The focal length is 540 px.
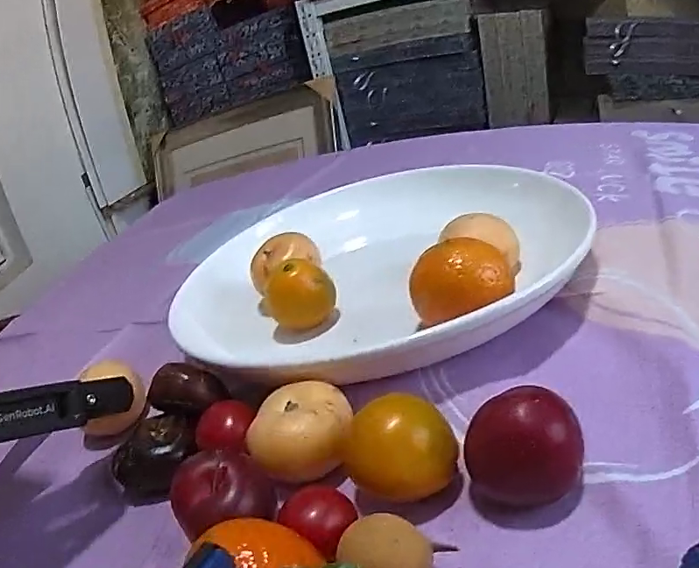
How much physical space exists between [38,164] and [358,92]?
93.9 centimetres

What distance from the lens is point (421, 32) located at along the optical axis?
1312 millimetres

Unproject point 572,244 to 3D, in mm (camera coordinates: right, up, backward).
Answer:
(115, 24, -267)

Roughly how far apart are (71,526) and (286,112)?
134.8 cm

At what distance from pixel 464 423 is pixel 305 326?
0.112m

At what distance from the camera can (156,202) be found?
175.9cm

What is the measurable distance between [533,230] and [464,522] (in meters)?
0.211

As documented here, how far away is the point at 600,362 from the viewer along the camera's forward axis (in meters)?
0.219

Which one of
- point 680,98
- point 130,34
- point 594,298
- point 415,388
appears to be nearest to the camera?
point 415,388

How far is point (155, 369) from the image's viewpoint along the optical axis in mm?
336

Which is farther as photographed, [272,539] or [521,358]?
[521,358]

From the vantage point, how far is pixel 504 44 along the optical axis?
125.2 cm

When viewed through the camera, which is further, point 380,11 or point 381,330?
point 380,11

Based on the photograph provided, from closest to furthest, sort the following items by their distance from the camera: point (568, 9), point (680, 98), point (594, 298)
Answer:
point (594, 298) < point (680, 98) < point (568, 9)

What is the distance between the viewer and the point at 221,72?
1.614 metres

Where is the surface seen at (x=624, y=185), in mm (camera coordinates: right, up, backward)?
(224, 92, -407)

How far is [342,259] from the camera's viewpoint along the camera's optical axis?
0.386 meters

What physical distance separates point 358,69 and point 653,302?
4.335ft

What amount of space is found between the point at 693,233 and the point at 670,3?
3.878 feet

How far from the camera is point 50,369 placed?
0.407 metres

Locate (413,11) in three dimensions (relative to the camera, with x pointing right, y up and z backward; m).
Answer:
(0.130, 0.729, -1.296)

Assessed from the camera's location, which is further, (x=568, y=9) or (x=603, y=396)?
(x=568, y=9)

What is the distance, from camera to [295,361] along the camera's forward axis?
21.7 cm
